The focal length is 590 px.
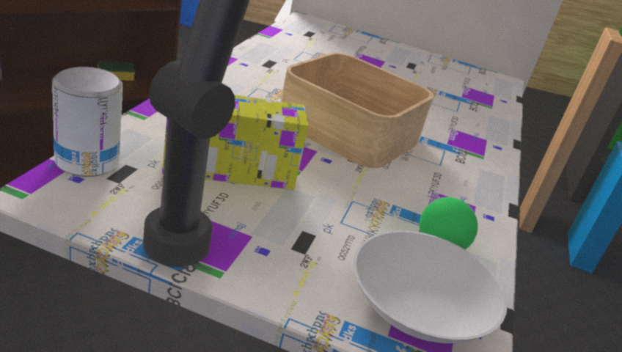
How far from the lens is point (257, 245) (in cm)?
65.1

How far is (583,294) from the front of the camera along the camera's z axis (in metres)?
2.049

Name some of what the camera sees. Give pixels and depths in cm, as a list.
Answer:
- can (86, 121): 65.1 cm
- ball (449, 221): 66.7 cm
- bowl (429, 287): 64.4 cm
- bin (351, 120): 83.3 cm

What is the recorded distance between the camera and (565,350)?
5.872ft

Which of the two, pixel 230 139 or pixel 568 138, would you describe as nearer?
pixel 230 139

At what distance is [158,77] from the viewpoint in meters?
0.519

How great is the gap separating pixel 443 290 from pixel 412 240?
64mm

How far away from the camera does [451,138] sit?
0.996m

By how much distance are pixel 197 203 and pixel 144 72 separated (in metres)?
1.665

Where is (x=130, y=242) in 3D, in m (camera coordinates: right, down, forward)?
(-0.188, 0.069, 0.613)

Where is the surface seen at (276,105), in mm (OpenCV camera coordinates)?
(-43, -89, 742)

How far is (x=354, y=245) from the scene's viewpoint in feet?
2.254

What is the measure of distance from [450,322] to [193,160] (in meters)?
0.306

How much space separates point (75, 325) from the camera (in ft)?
4.904

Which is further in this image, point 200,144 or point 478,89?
point 478,89

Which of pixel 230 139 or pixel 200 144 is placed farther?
pixel 230 139

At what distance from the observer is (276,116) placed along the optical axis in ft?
2.343

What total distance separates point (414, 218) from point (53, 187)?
43.8 cm
